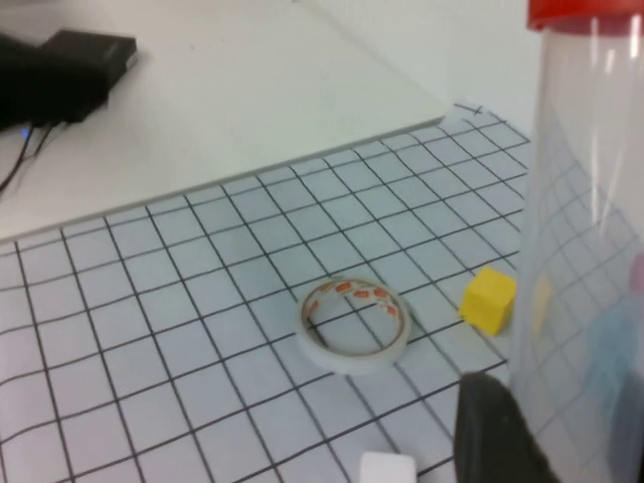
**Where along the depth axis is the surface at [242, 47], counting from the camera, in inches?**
About 33.1 in.

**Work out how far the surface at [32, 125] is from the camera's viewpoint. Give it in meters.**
I'd estimate 0.673 m.

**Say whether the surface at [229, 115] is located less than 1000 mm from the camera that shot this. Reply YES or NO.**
YES

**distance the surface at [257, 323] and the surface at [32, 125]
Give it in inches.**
~15.2 in

